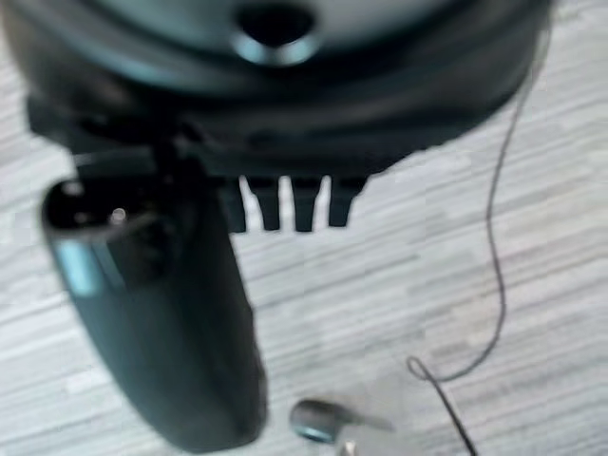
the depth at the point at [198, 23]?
It's about 1.7 in away.

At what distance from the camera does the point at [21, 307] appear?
About 31.3 in from the camera.

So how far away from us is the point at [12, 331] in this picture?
30.7 in or so.

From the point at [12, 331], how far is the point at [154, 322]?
Just about 42.5 in.

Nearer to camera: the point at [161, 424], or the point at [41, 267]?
Pretty sure it's the point at [161, 424].

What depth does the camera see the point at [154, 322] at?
Maybe 2.4 in.

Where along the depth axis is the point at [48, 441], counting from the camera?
26.0 in from the camera.

